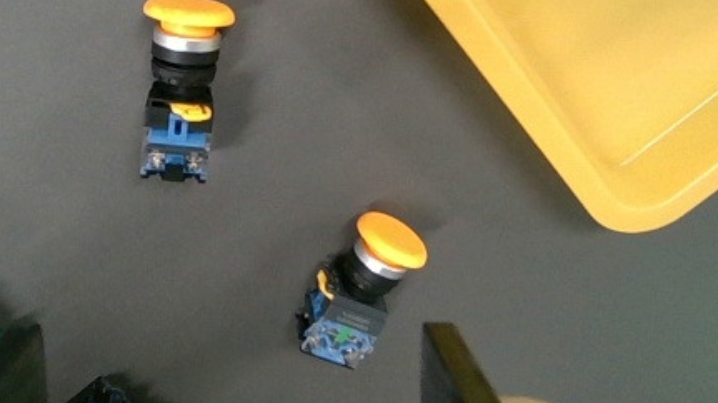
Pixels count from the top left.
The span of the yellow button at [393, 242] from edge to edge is 3.6 cm.
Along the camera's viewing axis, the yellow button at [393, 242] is 31.7 cm out.
